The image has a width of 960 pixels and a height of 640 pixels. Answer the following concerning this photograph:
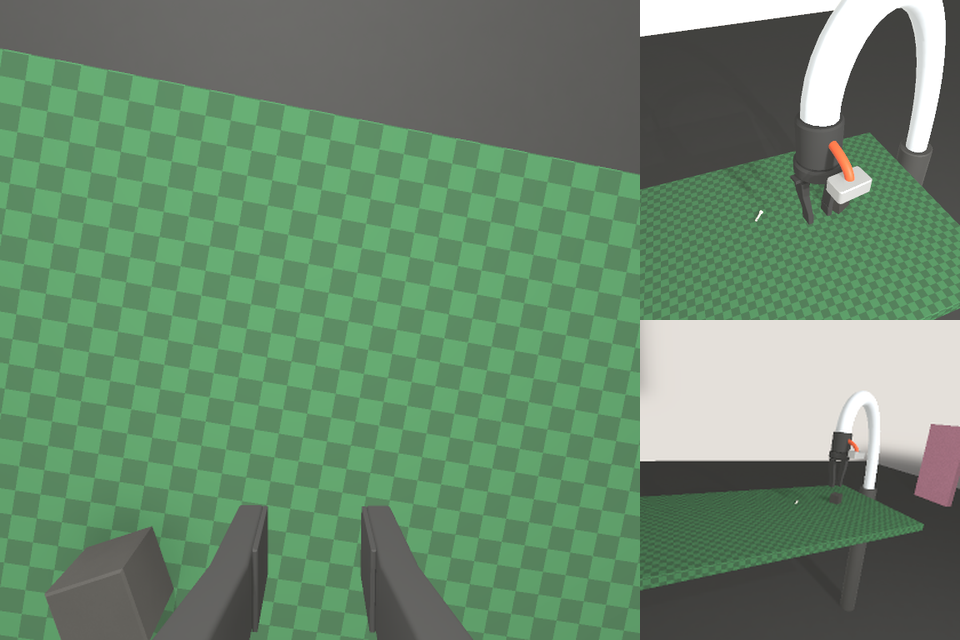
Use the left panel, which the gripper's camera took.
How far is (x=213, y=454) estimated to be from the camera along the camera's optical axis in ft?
0.796

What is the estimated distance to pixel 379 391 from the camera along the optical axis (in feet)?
0.802

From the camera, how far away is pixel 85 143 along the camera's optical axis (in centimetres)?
23.3

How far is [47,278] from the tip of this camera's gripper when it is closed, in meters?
0.214

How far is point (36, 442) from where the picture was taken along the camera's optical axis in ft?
0.783

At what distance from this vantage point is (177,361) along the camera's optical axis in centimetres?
24.0

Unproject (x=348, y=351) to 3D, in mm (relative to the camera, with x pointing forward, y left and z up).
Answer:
(243, -17, -19)

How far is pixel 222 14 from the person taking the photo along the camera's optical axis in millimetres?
982

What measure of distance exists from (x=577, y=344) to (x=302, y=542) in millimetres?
210

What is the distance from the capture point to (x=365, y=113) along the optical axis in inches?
39.47

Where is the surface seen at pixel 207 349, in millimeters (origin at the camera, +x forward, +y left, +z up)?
(240, 68, -18)

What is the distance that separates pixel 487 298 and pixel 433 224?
0.182ft

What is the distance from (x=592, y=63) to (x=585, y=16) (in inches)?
4.62

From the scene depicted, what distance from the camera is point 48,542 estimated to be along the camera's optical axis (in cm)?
24.1

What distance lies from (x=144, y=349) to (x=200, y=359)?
0.110 feet

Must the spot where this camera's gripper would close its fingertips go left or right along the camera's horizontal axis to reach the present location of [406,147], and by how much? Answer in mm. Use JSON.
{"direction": "right", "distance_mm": 53}

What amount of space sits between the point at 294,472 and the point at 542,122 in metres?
1.137

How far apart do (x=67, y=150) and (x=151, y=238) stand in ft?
0.229

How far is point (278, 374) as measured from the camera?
0.242 metres

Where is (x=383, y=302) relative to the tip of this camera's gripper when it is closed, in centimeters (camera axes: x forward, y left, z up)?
(11.4, -4.0, 8.2)

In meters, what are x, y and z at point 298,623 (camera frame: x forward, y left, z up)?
(0.248, 0.014, -0.189)
